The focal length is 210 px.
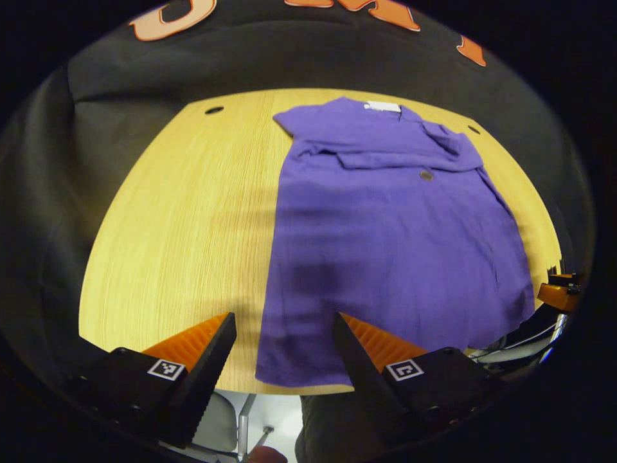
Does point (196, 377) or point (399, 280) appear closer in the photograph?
point (196, 377)

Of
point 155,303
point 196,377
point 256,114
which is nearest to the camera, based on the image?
point 196,377

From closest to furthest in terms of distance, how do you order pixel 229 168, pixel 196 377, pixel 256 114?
pixel 196 377 → pixel 229 168 → pixel 256 114

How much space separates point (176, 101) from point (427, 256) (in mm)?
881

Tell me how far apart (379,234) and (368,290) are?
0.249 feet

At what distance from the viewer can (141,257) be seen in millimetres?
213

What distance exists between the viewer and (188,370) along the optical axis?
6.0 centimetres

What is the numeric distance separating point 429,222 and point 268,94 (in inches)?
24.56

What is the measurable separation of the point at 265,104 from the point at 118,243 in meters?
0.526

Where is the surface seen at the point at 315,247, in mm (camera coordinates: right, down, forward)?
(8, 20, 222)

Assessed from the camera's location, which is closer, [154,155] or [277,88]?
[154,155]

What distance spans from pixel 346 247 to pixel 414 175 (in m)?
0.188

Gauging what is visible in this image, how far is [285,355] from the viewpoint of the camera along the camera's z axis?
6.37 inches

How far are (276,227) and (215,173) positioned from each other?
162mm

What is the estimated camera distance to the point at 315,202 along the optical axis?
0.841 ft

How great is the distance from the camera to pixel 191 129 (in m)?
0.401

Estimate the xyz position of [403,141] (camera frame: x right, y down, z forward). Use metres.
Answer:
(0.192, -0.199, 0.338)

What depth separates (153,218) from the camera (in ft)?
0.817

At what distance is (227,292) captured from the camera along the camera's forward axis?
19.9 cm

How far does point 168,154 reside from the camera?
0.341 m

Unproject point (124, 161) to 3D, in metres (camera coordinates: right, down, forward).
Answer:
(-0.747, -0.346, 0.546)

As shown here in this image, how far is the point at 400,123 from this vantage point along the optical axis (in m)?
0.388

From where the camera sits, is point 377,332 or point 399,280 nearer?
point 377,332
